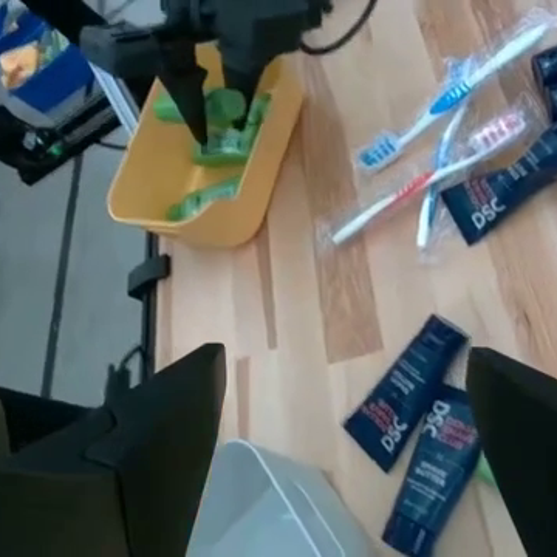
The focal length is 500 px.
Would panning the wrist camera slightly right bring the navy shave-butter tube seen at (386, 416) nearer the image centre?
[1] no
[2] yes

[2]

If the arm reached for the image centre instead of the navy shave-butter tube, which way would it be off from the navy shave-butter tube, right or left?
[1] right
[2] left

[2]

